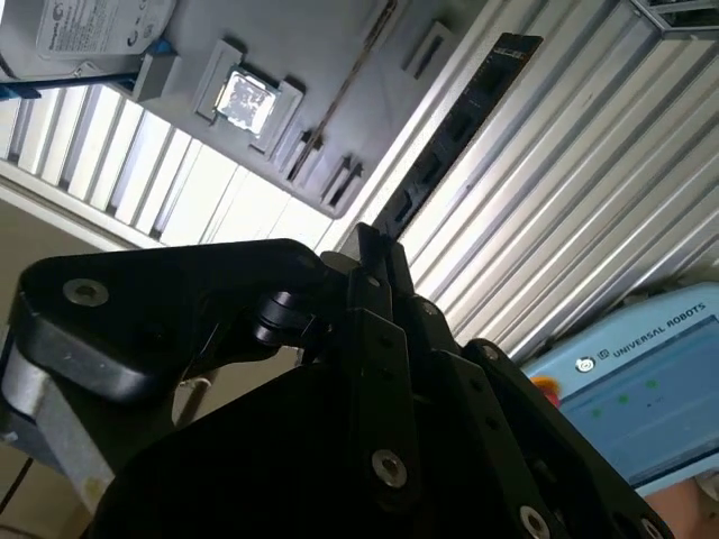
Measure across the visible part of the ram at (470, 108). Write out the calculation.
Physical size ≈ 7.4 cm
Edge pixels: (382, 232), (523, 36)
Apparent size = √((523 − 382)² + (232 − 36)²) = 241 px
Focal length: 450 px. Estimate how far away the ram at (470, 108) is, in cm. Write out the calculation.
Distance = focal length × physical size / apparent size = 450 × 7.4 / 241 = 13.8 cm
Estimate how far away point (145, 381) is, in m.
0.066
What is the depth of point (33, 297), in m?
0.066
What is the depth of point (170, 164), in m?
0.350
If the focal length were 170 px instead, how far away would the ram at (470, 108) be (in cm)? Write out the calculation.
Distance = focal length × physical size / apparent size = 170 × 7.4 / 241 = 5.2 cm
